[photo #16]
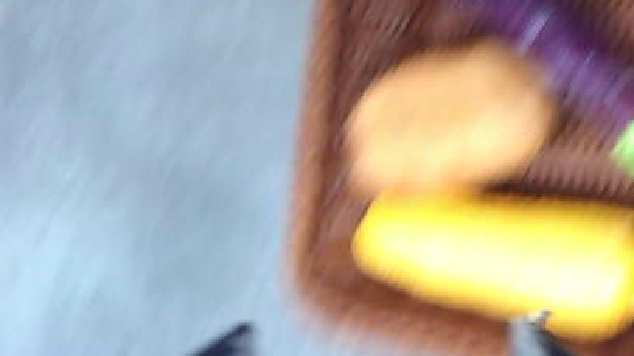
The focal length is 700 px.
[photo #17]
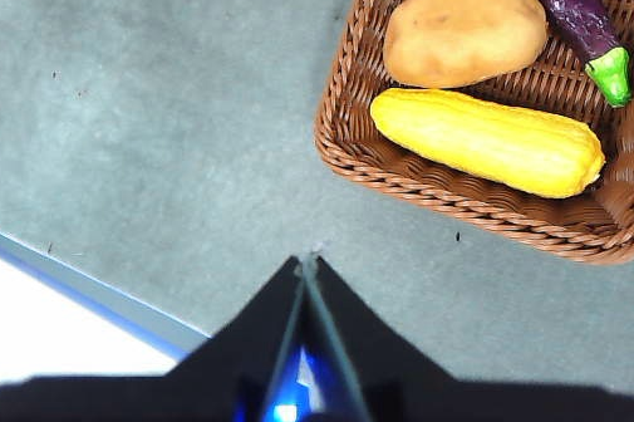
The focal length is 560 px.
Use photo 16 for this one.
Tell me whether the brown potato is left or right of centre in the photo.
right
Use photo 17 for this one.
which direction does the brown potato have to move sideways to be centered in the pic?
left
